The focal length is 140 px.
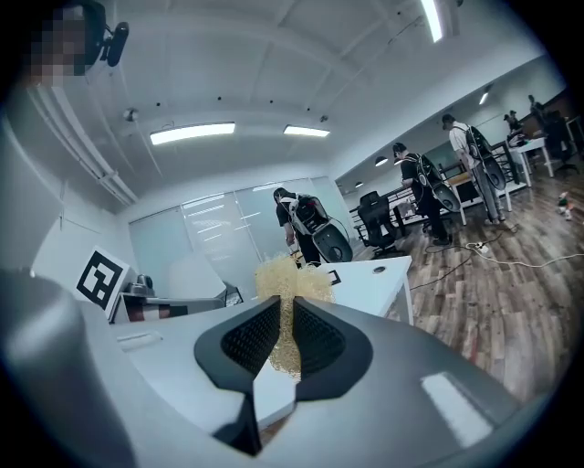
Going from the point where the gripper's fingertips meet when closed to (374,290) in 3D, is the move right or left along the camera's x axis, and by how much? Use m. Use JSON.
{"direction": "right", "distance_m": 0.294}

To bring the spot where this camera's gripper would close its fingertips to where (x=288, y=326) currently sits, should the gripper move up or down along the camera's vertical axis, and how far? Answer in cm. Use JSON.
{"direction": "down", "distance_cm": 2.9}

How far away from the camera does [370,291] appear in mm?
416

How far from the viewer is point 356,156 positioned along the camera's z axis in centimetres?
333.5

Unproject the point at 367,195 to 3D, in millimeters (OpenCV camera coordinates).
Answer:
(1095, -500, 1787)

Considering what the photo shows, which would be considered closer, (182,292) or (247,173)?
(182,292)

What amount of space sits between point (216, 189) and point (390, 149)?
4.40 m

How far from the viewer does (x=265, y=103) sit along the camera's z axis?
2.15 m

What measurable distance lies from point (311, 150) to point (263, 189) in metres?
2.03

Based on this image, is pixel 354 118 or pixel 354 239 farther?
pixel 354 239

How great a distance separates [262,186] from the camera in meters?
2.99

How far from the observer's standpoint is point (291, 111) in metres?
2.55

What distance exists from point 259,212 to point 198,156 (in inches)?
67.20

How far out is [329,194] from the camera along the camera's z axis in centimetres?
395.4

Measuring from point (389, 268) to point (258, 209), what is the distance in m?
2.63

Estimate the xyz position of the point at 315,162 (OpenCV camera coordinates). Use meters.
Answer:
(0.766, -2.092, 3.961)

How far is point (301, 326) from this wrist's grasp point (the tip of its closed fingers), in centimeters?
2.9

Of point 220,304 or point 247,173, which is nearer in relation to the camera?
point 220,304

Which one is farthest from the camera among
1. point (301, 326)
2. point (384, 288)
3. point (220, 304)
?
point (384, 288)

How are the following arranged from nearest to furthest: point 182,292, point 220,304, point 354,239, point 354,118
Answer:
point 220,304 → point 182,292 → point 354,118 → point 354,239

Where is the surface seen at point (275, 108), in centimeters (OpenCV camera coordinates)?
(-31.7, -254.1, 231.7)

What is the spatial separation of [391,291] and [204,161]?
333.6 cm

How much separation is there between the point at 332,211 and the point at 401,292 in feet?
11.64

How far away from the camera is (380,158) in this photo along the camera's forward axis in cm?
343.4

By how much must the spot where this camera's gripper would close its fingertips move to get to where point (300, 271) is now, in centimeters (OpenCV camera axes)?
(1.6, -1.7, 1.1)

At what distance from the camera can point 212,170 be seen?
2510 millimetres

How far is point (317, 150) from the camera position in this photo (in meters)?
3.81
